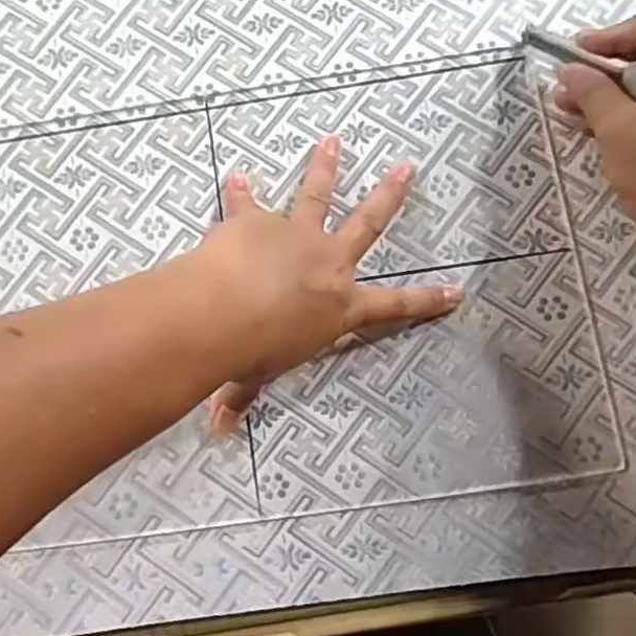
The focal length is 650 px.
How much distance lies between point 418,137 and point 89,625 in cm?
35.8

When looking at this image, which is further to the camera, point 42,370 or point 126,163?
point 126,163

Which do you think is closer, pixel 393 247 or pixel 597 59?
pixel 597 59

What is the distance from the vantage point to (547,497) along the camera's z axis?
1.290ft

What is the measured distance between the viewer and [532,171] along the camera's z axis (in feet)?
1.34

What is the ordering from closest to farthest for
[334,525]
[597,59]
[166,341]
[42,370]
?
[42,370] → [166,341] → [597,59] → [334,525]

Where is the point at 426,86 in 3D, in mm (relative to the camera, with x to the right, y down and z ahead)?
(68, -148, 412)

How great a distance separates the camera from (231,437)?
393mm

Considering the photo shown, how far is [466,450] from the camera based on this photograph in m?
0.40

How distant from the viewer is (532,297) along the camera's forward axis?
15.82 inches

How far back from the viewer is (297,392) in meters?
0.40

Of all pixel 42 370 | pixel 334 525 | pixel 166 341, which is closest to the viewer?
pixel 42 370

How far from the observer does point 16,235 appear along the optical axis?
40.6cm

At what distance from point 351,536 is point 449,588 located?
0.06 meters

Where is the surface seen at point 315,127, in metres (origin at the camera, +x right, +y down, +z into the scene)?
(-0.002, -0.122, 0.411)

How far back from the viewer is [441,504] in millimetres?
394

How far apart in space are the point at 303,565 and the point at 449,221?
225mm

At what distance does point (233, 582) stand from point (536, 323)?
23.7cm

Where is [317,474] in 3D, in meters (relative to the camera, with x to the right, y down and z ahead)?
(-0.001, 0.093, 0.393)

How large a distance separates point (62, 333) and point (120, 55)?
0.892 ft

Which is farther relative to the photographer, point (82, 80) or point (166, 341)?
point (82, 80)

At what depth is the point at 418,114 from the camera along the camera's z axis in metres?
0.41

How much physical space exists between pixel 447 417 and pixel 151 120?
265 millimetres
